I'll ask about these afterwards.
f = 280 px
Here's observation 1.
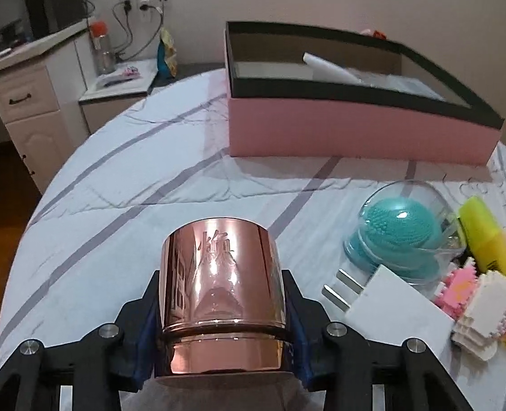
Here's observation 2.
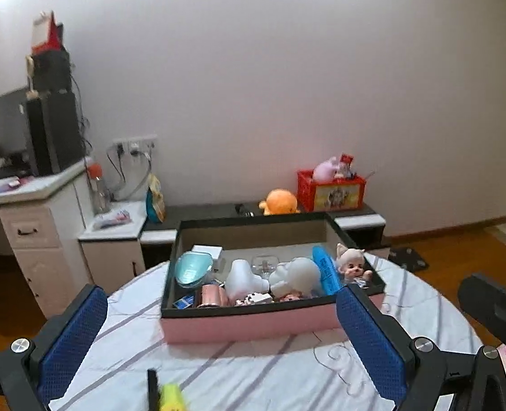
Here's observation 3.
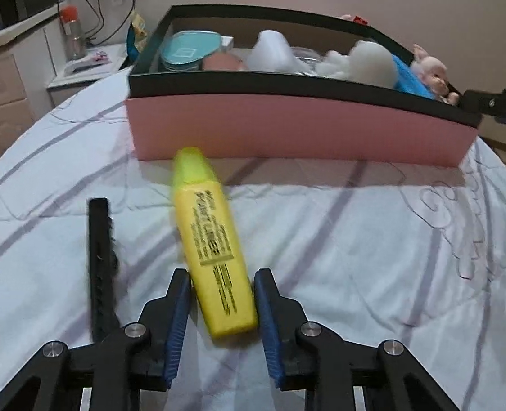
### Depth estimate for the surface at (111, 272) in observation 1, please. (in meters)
Around 0.122 metres

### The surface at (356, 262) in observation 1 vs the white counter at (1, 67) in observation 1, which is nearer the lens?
The surface at (356, 262) in observation 1

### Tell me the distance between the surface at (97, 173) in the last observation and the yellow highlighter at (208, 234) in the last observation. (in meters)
Around 0.091 metres

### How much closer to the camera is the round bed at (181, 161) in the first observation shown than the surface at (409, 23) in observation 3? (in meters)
0.919 metres

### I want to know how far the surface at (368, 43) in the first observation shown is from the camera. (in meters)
Around 0.337 metres

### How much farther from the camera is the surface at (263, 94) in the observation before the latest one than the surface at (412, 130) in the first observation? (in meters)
1.136 metres

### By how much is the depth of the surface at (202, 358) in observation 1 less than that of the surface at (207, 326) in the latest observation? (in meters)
0.042 metres

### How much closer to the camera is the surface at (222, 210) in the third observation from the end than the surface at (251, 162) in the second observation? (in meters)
1.290 metres

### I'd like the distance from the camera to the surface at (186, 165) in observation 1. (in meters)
Around 0.182 metres

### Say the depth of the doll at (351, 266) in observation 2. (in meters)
Around 0.347 metres

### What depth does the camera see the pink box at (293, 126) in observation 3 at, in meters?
Around 0.163 metres

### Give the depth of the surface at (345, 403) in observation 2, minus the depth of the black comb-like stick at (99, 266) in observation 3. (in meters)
0.123 metres

